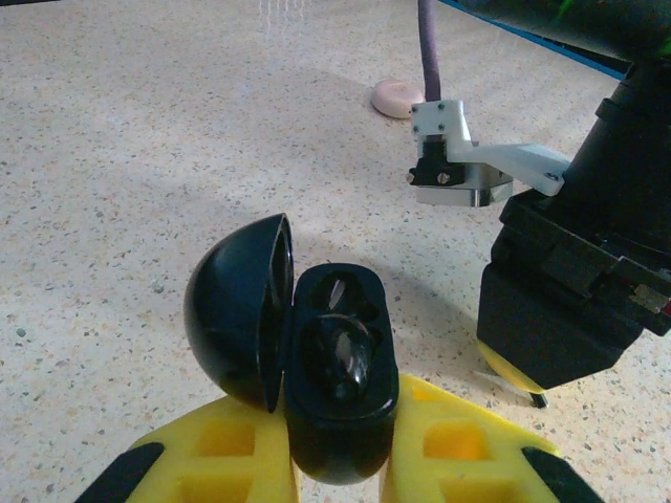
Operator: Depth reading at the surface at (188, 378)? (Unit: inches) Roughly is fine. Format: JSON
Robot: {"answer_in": 8}
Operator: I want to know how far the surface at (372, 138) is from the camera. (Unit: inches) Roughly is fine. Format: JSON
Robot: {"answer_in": 14}
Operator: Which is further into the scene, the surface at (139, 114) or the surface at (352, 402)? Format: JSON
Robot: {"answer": "surface at (139, 114)"}
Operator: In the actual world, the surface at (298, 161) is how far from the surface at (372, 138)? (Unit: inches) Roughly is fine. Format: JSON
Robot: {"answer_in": 3}
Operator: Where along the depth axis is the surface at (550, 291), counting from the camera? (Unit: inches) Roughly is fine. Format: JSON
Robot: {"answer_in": 7}
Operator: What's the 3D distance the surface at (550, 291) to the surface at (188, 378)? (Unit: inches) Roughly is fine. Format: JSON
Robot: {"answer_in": 7}
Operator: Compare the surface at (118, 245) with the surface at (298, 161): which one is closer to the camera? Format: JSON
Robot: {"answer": "surface at (118, 245)"}
